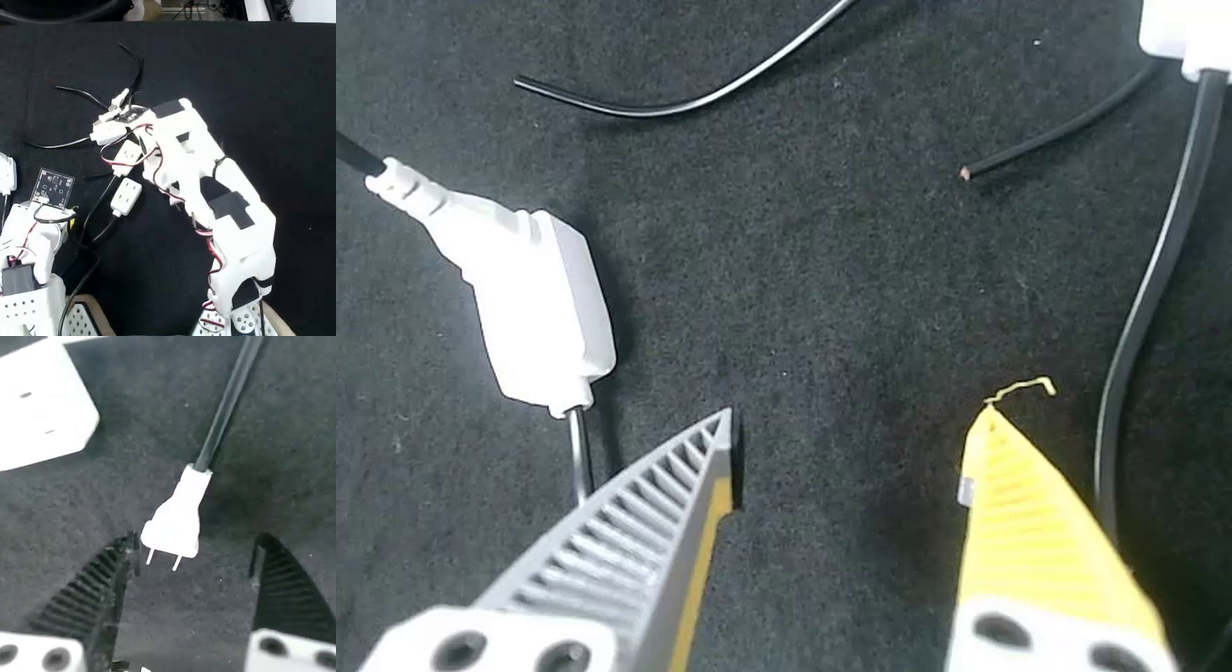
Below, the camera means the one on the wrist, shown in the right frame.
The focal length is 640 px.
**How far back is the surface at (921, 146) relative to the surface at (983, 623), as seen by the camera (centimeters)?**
8.6 centimeters

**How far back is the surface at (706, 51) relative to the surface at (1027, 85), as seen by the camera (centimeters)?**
3.7 centimeters

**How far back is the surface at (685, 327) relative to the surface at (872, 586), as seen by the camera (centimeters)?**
3.2 centimeters

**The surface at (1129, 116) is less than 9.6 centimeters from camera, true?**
No

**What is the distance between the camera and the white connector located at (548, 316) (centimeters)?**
16.7 centimeters

